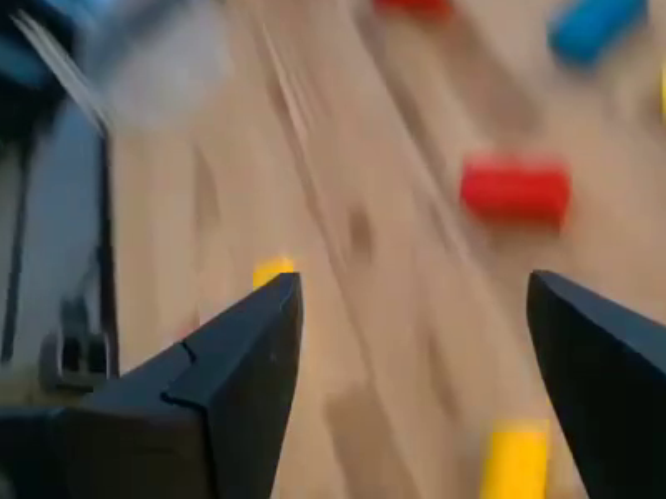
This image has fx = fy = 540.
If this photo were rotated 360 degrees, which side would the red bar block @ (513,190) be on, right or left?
right

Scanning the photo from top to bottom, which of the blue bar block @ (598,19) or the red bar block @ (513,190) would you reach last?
the red bar block

